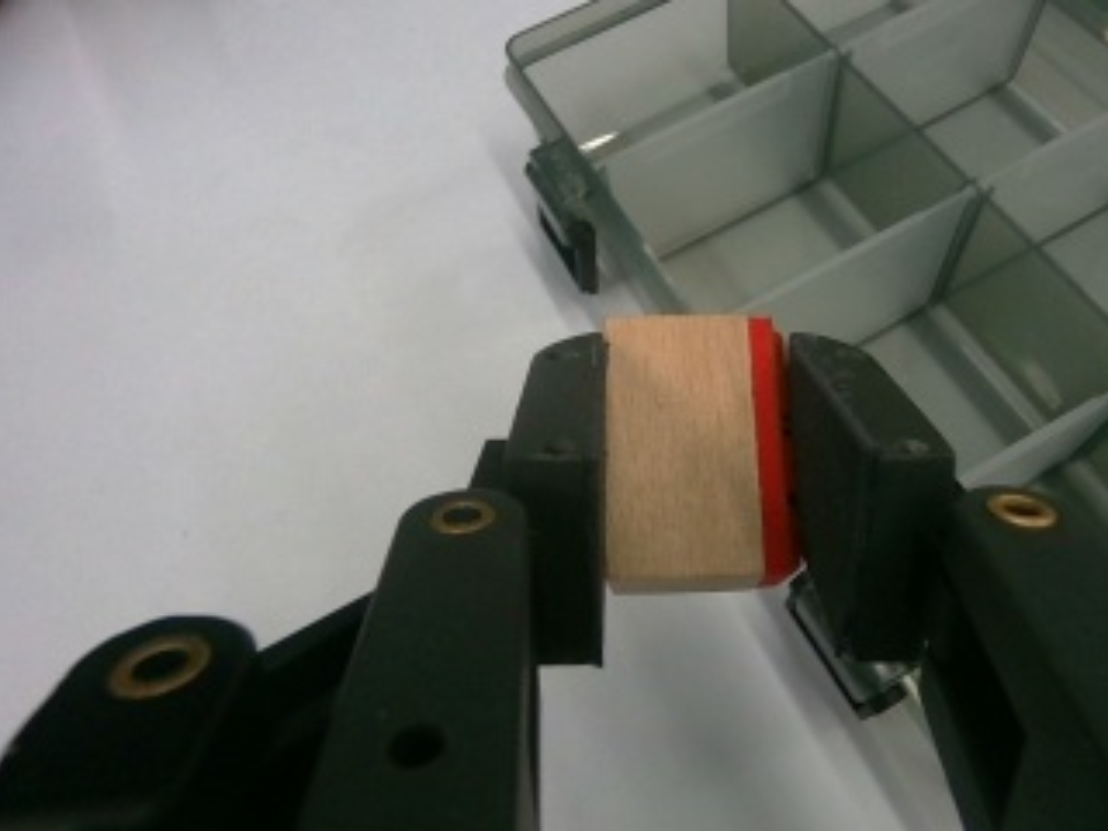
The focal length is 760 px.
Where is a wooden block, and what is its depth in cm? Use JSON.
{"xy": [697, 517], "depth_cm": 9.3}
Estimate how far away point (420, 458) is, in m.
0.184
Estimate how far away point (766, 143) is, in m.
0.182
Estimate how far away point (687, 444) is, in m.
0.095
